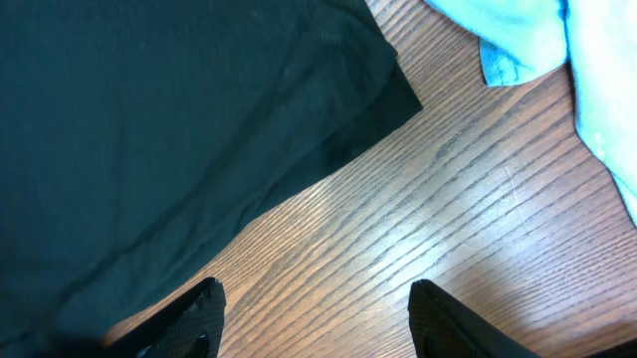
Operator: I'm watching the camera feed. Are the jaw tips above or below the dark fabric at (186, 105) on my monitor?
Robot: The jaw tips appear below the dark fabric at (186, 105) in the image.
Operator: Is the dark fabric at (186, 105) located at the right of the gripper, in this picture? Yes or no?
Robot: no
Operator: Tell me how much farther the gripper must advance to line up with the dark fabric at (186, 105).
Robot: 5.6 inches along the approach axis.
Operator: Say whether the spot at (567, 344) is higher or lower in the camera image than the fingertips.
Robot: The spot at (567, 344) is lower in the camera image.
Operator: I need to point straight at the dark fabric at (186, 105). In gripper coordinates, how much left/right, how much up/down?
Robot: It's 3.4 inches to the left and 1.0 inches up in the gripper's frame.
